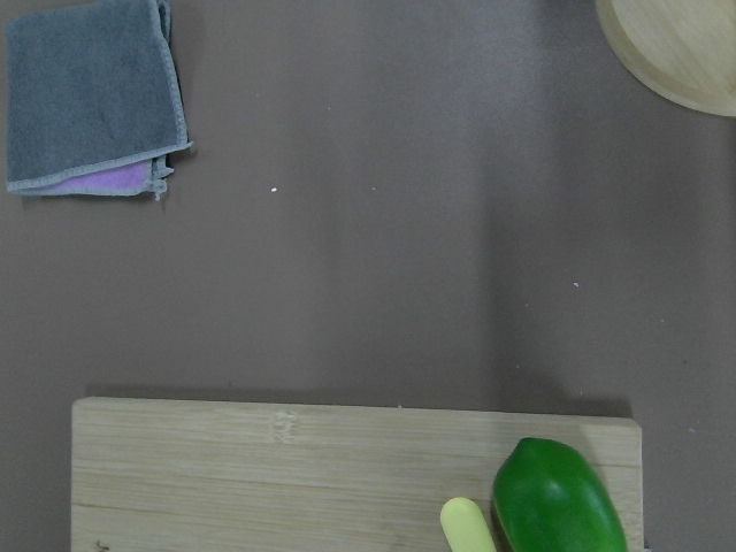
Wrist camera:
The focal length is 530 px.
Q: What's the depth of the point at (293,327) in this frame?
a. 32 cm
b. 22 cm
A: a. 32 cm
Q: Could you estimate how far the point at (710,518) is from the camera?
a. 8 cm
b. 49 cm
c. 27 cm
d. 14 cm
A: c. 27 cm
Q: The point at (437,320) is how far from the camera?
a. 30 cm
b. 18 cm
A: a. 30 cm
